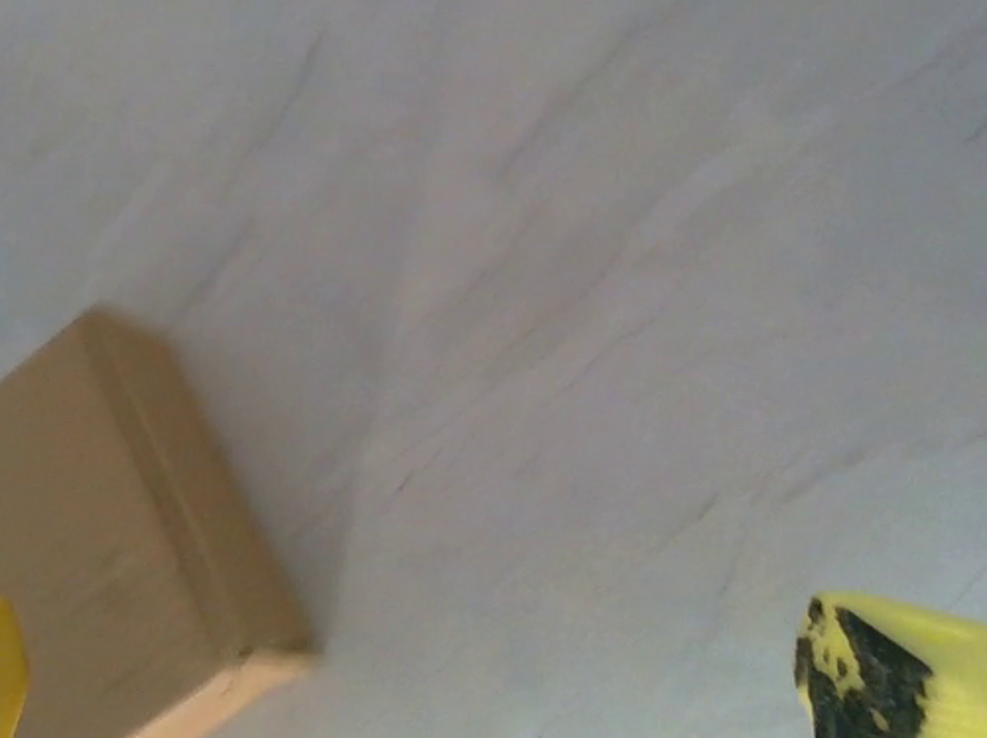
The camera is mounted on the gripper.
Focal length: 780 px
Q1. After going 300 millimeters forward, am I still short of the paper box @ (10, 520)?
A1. no

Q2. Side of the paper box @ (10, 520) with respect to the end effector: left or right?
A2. left

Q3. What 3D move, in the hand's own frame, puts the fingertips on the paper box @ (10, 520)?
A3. 159 millimeters to the left / 130 millimeters down / 181 millimeters forward

